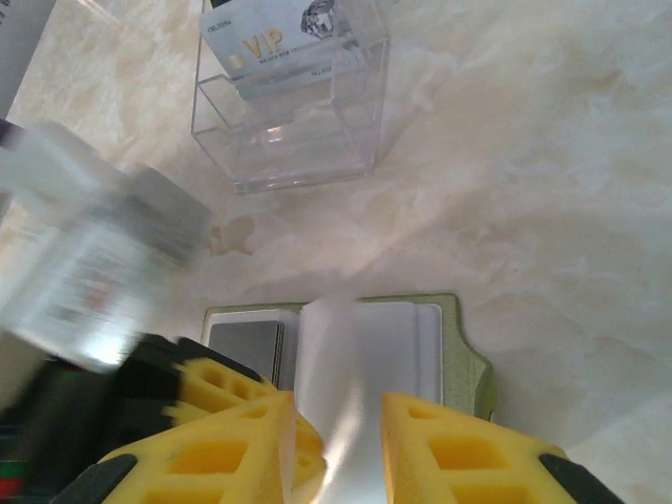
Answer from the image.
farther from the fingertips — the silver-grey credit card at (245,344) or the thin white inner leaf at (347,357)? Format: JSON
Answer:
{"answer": "silver-grey credit card"}
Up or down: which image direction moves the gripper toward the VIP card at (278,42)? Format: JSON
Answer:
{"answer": "up"}
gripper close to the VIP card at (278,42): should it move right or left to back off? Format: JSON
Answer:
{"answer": "right"}
